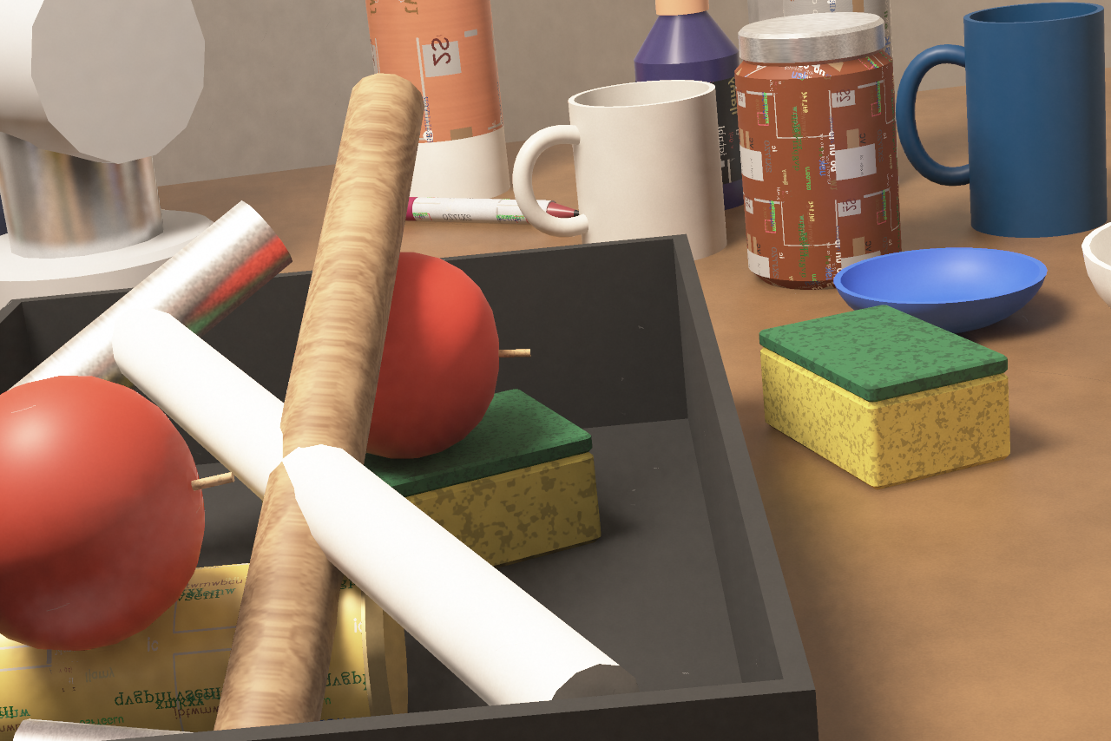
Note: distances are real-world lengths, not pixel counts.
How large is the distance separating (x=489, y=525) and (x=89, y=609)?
0.19 m

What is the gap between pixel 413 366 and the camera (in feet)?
1.92

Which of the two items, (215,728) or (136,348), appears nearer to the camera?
(215,728)

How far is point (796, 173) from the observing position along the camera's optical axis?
2.938ft

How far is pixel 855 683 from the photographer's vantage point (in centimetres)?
53.0

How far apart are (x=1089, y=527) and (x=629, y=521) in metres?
0.15

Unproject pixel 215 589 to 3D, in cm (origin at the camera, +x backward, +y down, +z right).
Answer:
(-49.7, 5.7, -8.8)

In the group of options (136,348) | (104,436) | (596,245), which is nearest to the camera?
(104,436)

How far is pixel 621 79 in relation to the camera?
13.669 ft

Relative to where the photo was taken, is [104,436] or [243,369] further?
[243,369]

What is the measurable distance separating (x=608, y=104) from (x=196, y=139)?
3378mm

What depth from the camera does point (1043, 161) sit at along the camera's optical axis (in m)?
0.95

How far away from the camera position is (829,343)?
704 millimetres

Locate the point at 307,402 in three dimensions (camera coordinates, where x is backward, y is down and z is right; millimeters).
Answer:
(-524, 9, -67)

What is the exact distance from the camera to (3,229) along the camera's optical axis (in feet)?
3.74

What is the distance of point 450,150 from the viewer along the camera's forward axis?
1171mm

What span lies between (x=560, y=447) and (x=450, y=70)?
0.58m
